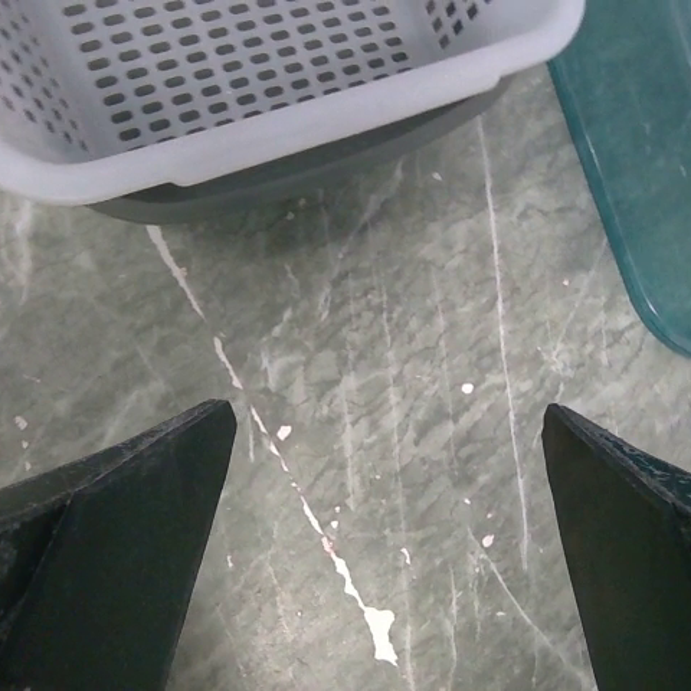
Input: If you want to line up with the white perforated basket at pixel column 88, row 101, is it a left or a right move?
A. left B. right
Output: A.
Input: In gripper-forward terms, how far away is the white perforated basket at pixel column 88, row 101 from the tips?
A. 34 cm B. 20 cm
Output: B.
